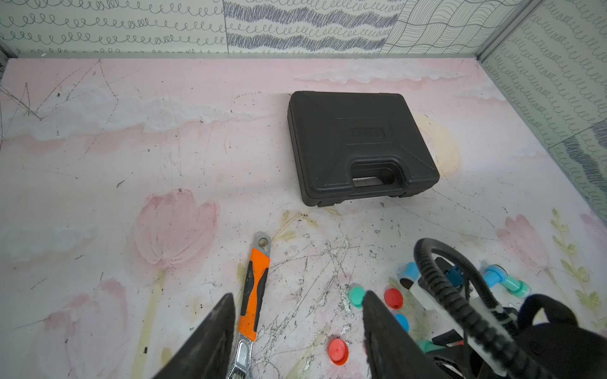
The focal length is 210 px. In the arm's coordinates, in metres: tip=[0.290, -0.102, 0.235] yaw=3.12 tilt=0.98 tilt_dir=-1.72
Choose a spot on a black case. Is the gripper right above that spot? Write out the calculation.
Black case: at (355, 133)
Spot straight below the gripper: (269, 307)
Offset right in the image ≈ 0.121 m
Offset up in the image ≈ 0.238 m
Image right, in the arm's axes = (cos(yaw), sin(yaw)) = (cos(3.12), sin(3.12)) = (-1.000, 0.022)
Image up, in the arm's axes = (-sin(yaw), cos(yaw)) = (-0.022, -1.000)
Move = offset right · image right + offset up · image up = 0.121 · (-1.000, 0.022) + 0.238 · (-0.022, -1.000) = (-0.126, -0.235) m
New position = tip + move = (0.290, -0.102) + (-0.126, -0.235) = (0.164, -0.337) m
Distance to move = √((-0.126)² + (-0.235)²) = 0.267 m
Lined up (within 0.02 m)? 0.267 ≥ 0.02, so no
